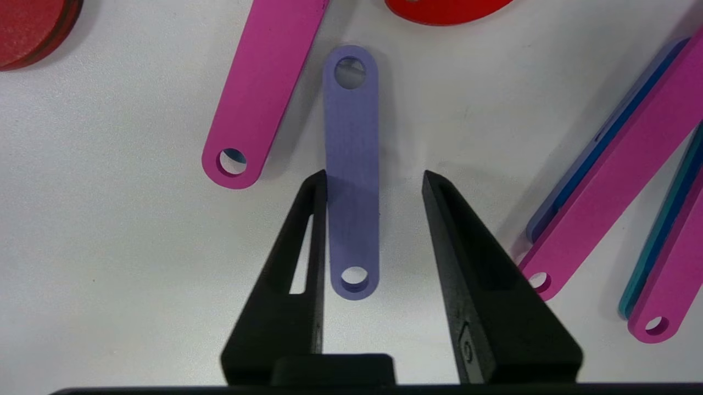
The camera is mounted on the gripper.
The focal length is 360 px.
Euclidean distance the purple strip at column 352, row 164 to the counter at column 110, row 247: 9.8 cm
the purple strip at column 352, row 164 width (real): 1.8 cm
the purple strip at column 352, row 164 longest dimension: 8.7 cm
